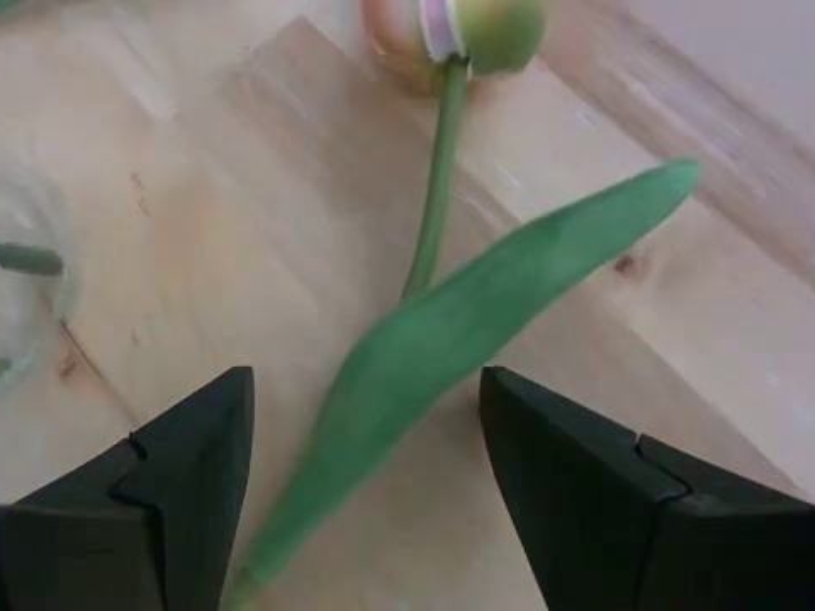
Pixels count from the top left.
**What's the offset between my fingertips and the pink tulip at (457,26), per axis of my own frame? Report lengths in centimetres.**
1.3 cm to the right; 6.7 cm up; 1.9 cm forward

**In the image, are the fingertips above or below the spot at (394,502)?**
above

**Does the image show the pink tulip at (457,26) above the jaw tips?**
yes

